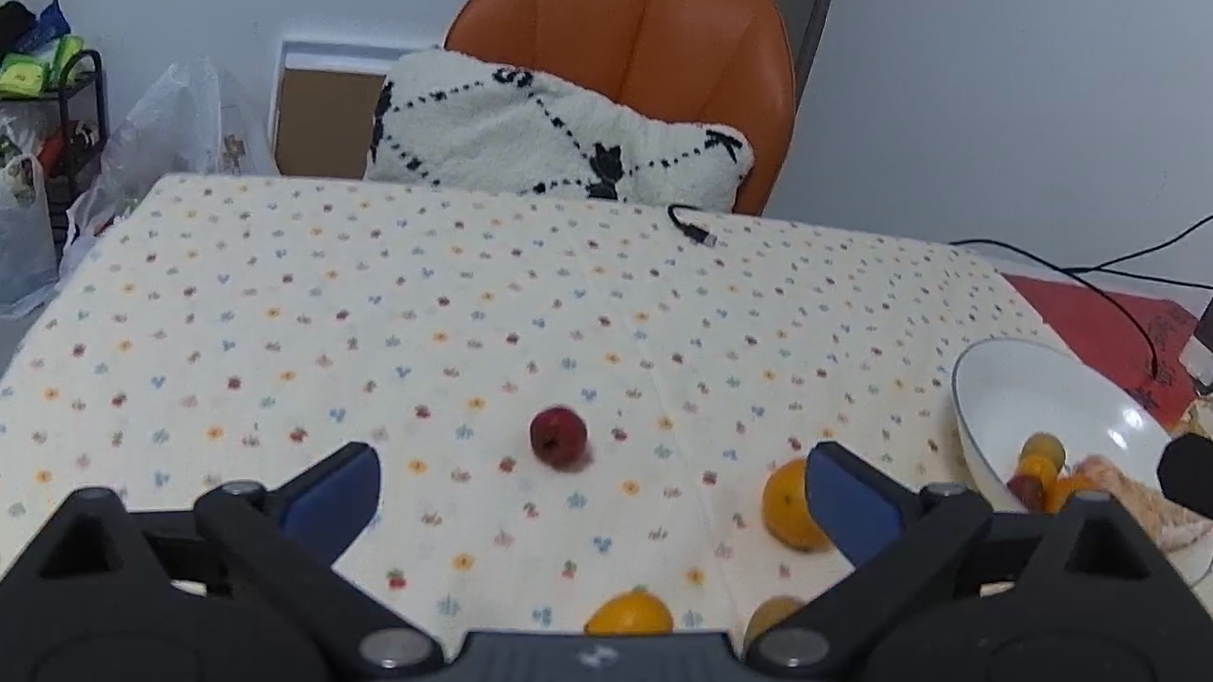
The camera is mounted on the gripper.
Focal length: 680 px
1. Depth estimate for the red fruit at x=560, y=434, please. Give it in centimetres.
Depth: 27.9 centimetres.
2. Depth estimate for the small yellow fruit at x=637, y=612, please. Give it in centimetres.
Depth: 21.1 centimetres.
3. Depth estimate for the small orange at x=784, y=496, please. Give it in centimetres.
Depth: 26.6 centimetres.
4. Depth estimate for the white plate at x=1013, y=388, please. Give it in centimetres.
Depth: 37.7 centimetres.
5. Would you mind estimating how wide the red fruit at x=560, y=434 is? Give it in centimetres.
Just about 2.4 centimetres.
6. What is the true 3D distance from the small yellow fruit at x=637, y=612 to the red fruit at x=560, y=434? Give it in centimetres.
I'd say 8.8 centimetres.
